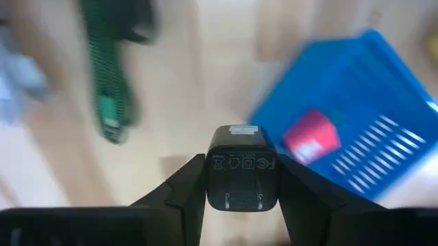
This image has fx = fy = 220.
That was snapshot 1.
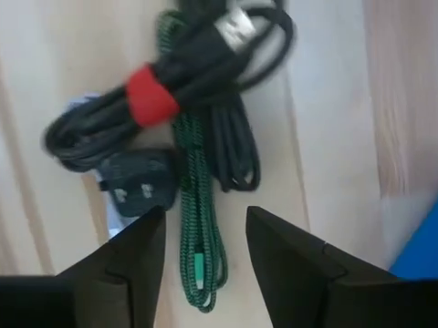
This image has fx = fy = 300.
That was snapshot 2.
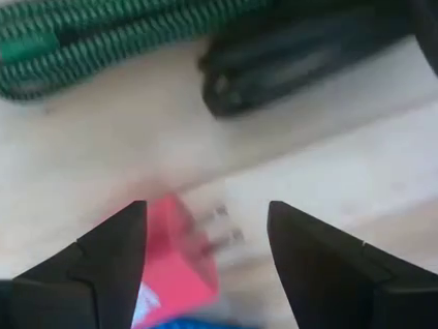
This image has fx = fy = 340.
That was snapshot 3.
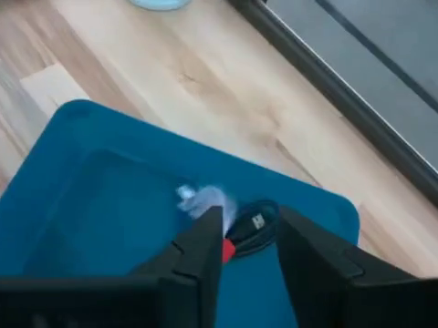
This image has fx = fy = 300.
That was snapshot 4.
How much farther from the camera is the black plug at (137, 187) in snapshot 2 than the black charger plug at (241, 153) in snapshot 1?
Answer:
5.2 cm.
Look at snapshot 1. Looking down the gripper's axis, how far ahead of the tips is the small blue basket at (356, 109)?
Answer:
Roughly 11.6 cm.
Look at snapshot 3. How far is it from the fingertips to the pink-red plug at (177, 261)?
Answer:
Roughly 1.9 cm.
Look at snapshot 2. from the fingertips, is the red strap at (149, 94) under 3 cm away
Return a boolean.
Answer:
False
